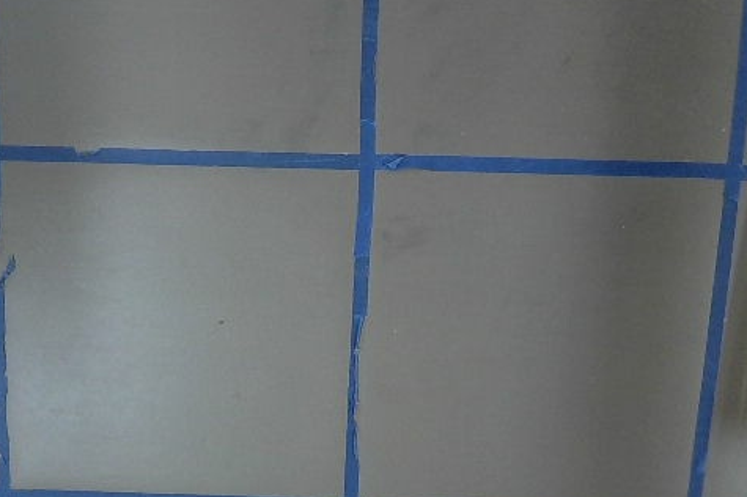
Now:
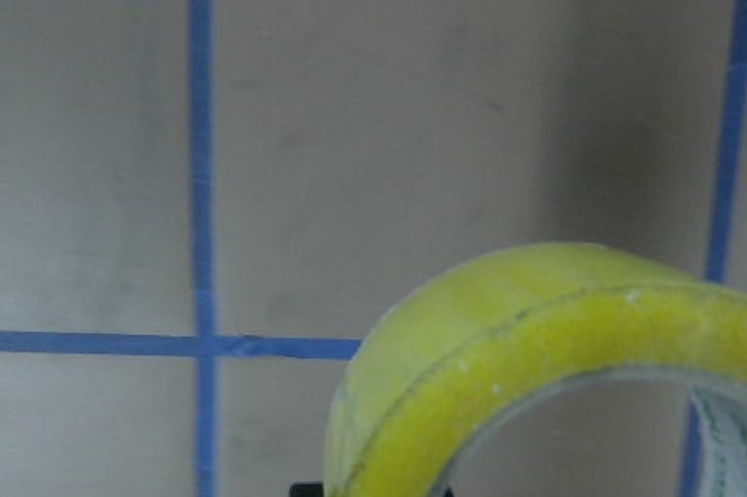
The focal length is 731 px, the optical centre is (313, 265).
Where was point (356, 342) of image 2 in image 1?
[476, 158]
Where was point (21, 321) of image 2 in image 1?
[236, 143]
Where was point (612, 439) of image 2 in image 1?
[666, 236]
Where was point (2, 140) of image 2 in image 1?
[230, 10]
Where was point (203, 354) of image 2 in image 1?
[365, 168]
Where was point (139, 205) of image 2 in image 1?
[323, 56]
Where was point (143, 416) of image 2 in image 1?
[320, 215]
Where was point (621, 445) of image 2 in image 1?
[674, 241]
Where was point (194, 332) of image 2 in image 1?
[359, 151]
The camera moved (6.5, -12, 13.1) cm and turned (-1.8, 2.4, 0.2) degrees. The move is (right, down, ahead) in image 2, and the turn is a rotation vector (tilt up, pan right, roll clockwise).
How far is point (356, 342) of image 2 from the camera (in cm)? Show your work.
Same point in image 1: (476, 158)
Lens distortion: small
With the camera's turn undone = (476, 158) rotated by (1.8, -2.4, -0.2) degrees = (444, 135)
Parallax in y = 135 - 342 = -207 px
Pixels from centre = 135 - 265 = -130 px
Depth = (focal length * move down - pixels from centre * move ahead) / parallax = (731 * (-12) - (-130) * 13.1) / (-207) = (-8772 - (-1703)) / (-207) = -7069 / (-207) = 34.1 cm
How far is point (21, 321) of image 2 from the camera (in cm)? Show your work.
Same point in image 1: (236, 143)
Lens distortion: small
With the camera's turn undone = (236, 143) rotated by (1.8, -2.4, -0.2) degrees = (204, 119)
Parallax in y = 119 - 321 = -202 px
Pixels from centre = 119 - 265 = -146 px
Depth = (focal length * move down - pixels from centre * move ahead) / parallax = (731 * (-12) - (-146) * 13.1) / (-202) = (-8772 - (-1912.6)) / (-202) = -6859.4 / (-202) = 34.0 cm
